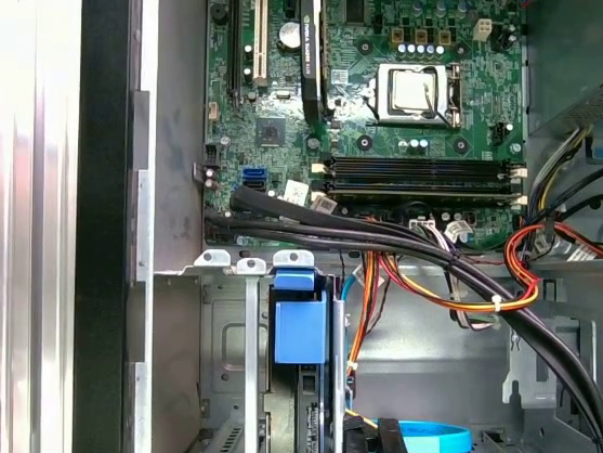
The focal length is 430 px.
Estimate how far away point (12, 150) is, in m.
0.33
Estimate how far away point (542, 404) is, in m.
0.29
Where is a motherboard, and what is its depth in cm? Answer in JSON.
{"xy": [376, 108], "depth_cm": 32.4}
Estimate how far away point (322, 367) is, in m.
0.19
